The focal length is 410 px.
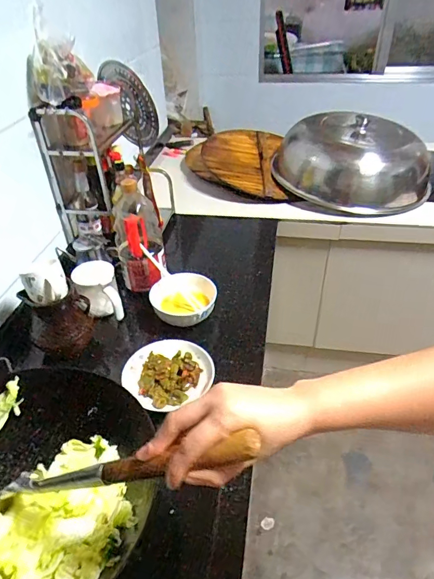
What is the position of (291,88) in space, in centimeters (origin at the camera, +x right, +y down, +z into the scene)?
(47.4, -127.9, 262.8)

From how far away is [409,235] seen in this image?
130.7cm

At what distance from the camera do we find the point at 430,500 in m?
1.370

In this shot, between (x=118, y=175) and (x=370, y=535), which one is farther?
(x=370, y=535)

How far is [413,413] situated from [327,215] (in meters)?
1.027

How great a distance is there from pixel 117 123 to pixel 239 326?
66.8 cm

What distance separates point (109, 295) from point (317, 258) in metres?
0.794

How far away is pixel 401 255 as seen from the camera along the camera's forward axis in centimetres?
138.5

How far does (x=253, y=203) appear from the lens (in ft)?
4.645

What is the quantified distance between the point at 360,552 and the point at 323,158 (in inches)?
49.34

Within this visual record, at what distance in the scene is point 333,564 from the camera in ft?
4.158

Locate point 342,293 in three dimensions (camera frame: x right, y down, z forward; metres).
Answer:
(0.482, 0.016, 1.582)

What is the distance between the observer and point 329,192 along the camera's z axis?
1.396 m

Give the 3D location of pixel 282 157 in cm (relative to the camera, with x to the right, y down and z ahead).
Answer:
(24.2, -48.8, 152.0)

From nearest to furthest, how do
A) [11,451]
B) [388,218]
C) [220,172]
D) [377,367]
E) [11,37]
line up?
[377,367]
[11,451]
[11,37]
[388,218]
[220,172]

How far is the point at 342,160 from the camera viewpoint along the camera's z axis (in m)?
1.293

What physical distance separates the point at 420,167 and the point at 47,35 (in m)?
1.213

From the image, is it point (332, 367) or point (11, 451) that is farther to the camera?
point (332, 367)

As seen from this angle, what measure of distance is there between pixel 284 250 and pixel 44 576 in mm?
1158

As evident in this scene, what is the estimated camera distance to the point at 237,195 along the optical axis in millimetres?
1447

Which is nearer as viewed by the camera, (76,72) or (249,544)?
(76,72)

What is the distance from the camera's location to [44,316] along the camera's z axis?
852 mm

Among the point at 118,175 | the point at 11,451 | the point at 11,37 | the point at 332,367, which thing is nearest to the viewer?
the point at 11,451
